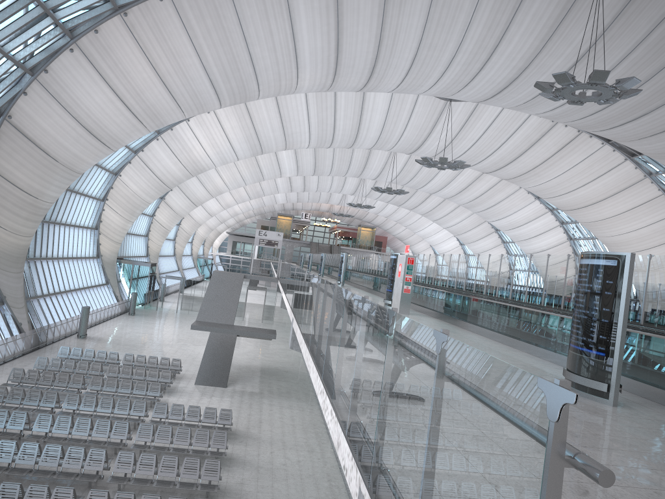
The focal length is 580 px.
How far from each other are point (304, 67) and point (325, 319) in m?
24.3

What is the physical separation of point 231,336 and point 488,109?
1023 inches

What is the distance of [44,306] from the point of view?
32992 mm

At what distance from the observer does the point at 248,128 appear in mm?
44260

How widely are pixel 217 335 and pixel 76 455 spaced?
16.3 metres

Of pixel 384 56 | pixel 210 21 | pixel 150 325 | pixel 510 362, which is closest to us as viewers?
pixel 510 362

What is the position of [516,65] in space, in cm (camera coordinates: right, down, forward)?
(928, -925, 2903)

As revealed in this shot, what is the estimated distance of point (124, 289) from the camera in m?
50.6

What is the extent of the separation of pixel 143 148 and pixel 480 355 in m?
43.6

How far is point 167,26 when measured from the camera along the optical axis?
2435 cm

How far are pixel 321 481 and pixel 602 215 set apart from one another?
4247 centimetres

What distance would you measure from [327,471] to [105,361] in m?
14.0

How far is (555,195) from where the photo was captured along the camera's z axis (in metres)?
51.5

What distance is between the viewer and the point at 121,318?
4362cm

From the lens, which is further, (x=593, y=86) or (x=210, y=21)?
(x=210, y=21)

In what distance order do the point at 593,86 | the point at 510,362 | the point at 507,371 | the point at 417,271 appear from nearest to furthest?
the point at 507,371, the point at 510,362, the point at 593,86, the point at 417,271

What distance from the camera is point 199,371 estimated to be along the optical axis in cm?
2702

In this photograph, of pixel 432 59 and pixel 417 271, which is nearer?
pixel 417 271

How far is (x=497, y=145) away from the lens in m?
46.7

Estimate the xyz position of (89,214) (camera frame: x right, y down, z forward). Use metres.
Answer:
(-17.86, -2.55, 42.28)

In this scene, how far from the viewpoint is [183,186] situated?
61979 mm

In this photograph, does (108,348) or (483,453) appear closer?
(483,453)

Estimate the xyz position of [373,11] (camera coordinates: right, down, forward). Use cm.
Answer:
(180, -1055, 2553)
